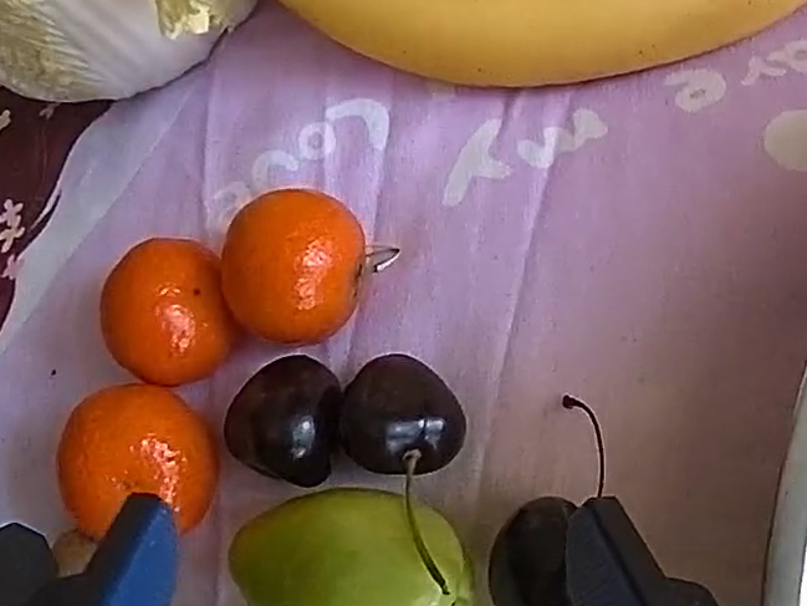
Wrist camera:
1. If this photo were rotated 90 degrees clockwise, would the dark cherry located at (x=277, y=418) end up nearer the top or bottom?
top
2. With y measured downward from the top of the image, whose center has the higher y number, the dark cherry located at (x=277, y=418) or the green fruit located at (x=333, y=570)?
the green fruit
